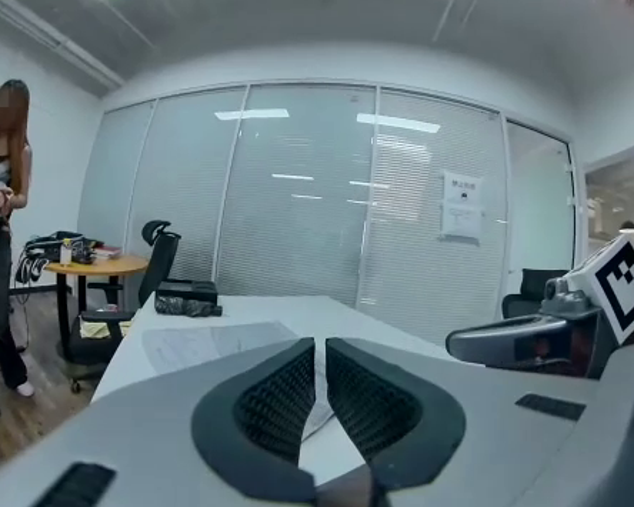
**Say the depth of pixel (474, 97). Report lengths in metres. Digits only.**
1.31

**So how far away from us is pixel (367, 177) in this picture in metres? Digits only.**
1.42

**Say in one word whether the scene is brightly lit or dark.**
Bright

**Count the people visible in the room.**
One person

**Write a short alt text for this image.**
A wide-angle view past black gripper fingers shows a white table in an office with frosted-looking glass partitions and blinds.

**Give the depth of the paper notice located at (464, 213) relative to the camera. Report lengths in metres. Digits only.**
1.36

